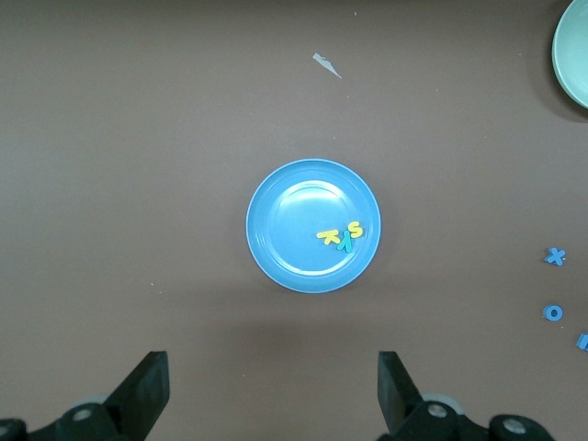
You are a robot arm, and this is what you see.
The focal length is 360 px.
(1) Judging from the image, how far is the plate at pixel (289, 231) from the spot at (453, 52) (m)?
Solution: ~0.370 metres
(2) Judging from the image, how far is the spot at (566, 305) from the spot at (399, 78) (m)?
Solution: ~0.440 metres
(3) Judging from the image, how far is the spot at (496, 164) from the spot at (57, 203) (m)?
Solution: ~0.680 metres
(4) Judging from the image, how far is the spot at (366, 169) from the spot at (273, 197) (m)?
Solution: ~0.148 metres
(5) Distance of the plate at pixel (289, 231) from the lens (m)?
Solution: ~0.541 metres
